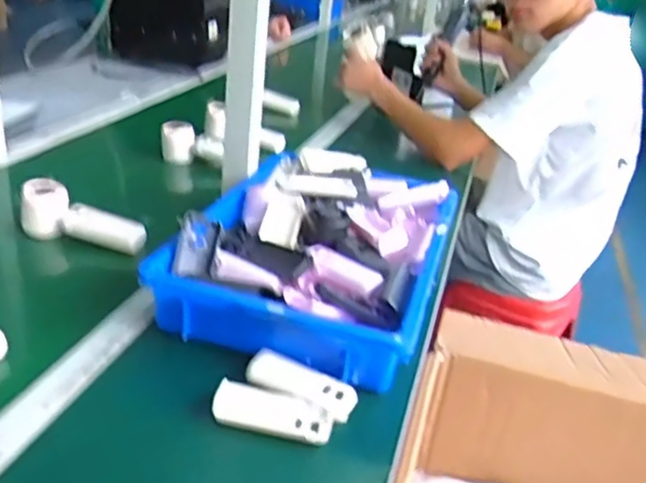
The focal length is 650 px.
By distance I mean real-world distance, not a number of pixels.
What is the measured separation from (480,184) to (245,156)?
67.0 cm

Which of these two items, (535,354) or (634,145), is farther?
(634,145)

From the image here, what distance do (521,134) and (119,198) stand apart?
1.010 m

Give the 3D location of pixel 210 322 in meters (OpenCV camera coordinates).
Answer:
(-0.114, 0.082, 0.658)

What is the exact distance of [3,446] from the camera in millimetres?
541

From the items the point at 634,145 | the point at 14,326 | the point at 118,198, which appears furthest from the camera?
the point at 118,198

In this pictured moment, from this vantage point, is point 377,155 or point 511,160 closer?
point 511,160

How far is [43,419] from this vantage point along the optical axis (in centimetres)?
57.3

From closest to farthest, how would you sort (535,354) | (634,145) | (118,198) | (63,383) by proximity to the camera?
1. (63,383)
2. (535,354)
3. (634,145)
4. (118,198)

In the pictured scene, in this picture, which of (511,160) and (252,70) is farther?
(511,160)

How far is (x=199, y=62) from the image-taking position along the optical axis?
177.1cm

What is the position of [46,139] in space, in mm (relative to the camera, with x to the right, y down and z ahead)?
(-503, -185, 1180)

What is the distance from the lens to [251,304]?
0.633m

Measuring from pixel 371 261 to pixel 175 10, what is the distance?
1.225 meters

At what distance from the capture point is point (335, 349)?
64.3 cm

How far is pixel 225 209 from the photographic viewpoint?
0.866 meters

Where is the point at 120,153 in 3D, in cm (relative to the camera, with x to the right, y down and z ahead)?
(-51.0, -22.1, 163.5)

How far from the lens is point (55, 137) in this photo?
3.938ft

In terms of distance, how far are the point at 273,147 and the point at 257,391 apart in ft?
2.367

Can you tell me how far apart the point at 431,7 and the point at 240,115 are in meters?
1.854

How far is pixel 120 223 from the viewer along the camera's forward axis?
0.858 metres

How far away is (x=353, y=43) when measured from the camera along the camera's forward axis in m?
1.461

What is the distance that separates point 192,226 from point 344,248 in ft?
0.604
